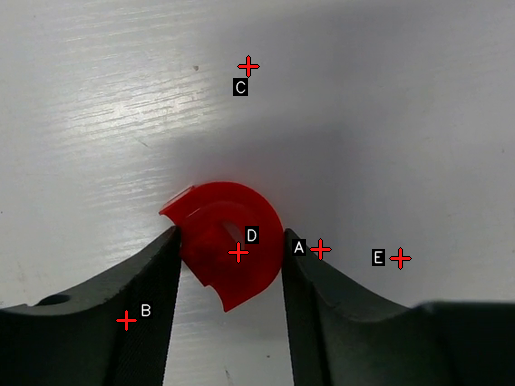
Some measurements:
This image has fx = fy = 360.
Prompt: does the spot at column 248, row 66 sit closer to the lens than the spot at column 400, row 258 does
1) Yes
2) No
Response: 1)

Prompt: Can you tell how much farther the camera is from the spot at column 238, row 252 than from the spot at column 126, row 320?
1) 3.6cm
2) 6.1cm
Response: 2)

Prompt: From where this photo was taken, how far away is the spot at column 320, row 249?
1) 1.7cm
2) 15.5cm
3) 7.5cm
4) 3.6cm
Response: 2)

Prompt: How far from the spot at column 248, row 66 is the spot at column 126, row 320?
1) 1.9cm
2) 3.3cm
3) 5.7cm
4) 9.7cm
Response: 4)

